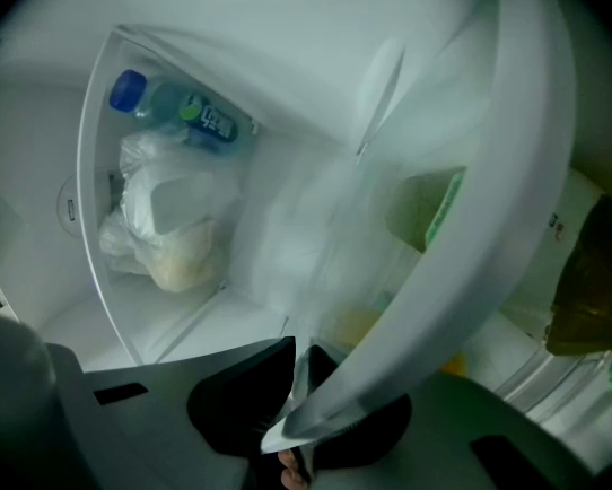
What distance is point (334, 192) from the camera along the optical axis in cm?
30.5

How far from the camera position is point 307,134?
0.27 m

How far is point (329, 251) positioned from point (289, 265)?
94 mm

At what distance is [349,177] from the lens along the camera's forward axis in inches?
11.48

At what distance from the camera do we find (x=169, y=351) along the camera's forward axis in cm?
22.3

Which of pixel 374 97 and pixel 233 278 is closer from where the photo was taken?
pixel 374 97

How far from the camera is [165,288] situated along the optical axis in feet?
0.79

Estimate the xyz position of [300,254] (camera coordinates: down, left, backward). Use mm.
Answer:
(20, 11, -357)

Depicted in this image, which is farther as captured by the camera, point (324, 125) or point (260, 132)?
point (260, 132)

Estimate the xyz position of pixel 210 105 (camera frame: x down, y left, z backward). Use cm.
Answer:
(-17.7, 11.9, -16.5)

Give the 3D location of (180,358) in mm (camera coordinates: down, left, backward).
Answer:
(198, 221, -223)

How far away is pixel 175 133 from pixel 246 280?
1.118 ft

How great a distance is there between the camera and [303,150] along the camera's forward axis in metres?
0.29

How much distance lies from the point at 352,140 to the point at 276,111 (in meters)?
0.12

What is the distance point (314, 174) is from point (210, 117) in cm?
19.2

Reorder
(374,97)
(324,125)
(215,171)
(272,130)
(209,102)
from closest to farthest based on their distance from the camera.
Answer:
(374,97) < (209,102) < (324,125) < (215,171) < (272,130)

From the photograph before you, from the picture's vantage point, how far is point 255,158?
1.037ft

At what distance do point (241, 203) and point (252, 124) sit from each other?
16.0cm

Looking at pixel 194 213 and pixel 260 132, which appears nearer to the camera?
pixel 194 213

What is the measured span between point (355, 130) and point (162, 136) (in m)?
0.22

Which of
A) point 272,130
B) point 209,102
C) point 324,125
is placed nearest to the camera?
point 209,102

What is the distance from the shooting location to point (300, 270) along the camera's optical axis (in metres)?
0.37

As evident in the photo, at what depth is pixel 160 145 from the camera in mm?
137
